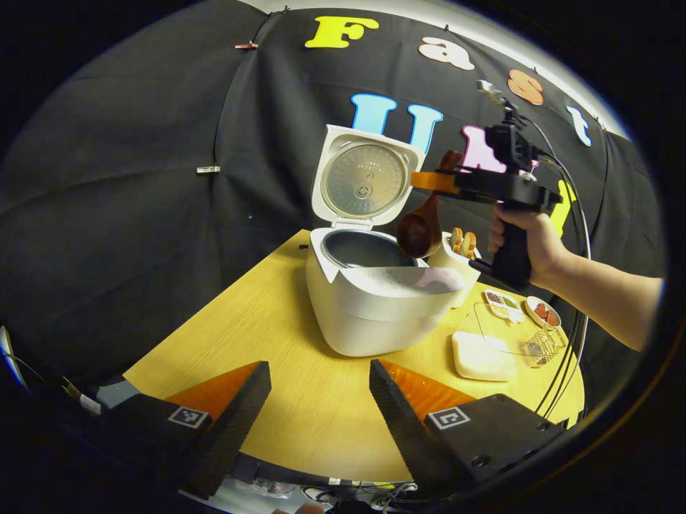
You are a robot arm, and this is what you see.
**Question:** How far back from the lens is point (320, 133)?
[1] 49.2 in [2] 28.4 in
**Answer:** 2

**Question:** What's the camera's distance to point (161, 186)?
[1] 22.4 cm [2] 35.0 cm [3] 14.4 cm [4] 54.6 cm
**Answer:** 4

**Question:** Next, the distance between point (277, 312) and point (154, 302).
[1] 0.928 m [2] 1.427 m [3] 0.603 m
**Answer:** 3

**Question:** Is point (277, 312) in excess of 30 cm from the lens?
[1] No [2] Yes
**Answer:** 2

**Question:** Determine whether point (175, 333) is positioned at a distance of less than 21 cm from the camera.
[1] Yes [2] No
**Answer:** 2

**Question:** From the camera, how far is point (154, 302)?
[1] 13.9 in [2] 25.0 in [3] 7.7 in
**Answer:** 2

